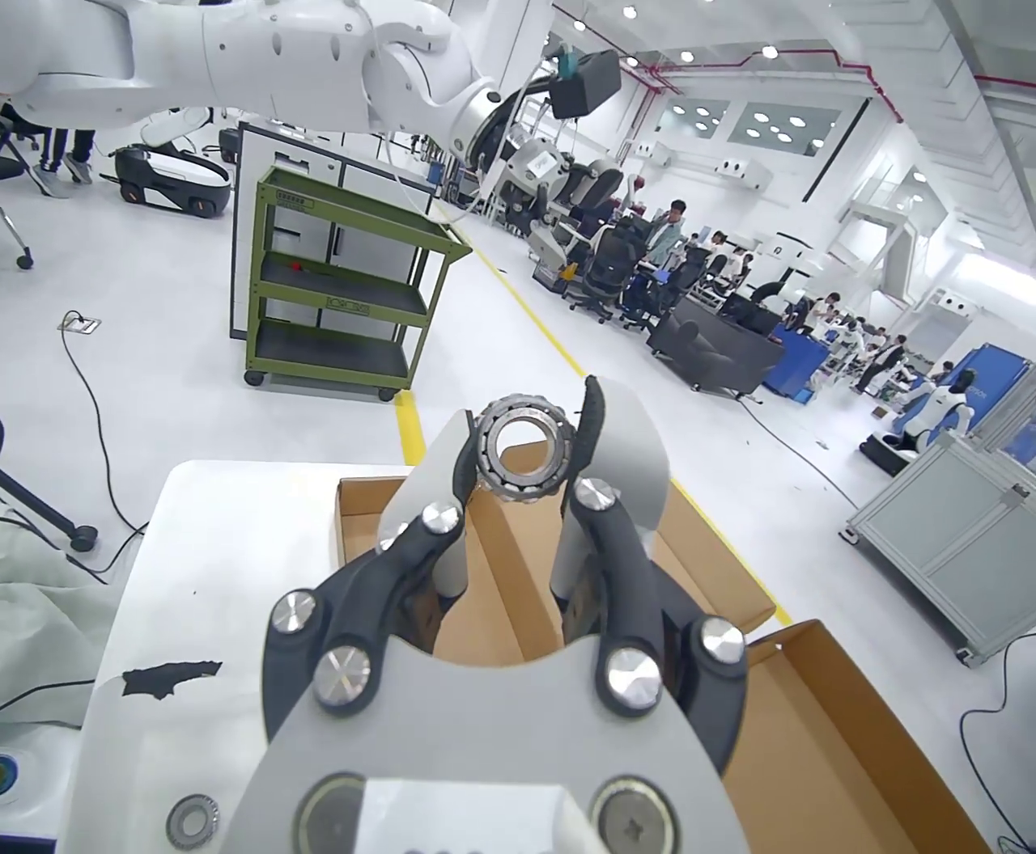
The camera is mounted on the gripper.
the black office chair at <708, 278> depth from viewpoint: 3284 millimeters
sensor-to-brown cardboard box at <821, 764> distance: 292 millimeters
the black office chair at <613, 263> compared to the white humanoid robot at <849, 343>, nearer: the black office chair
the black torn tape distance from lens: 268 millimeters
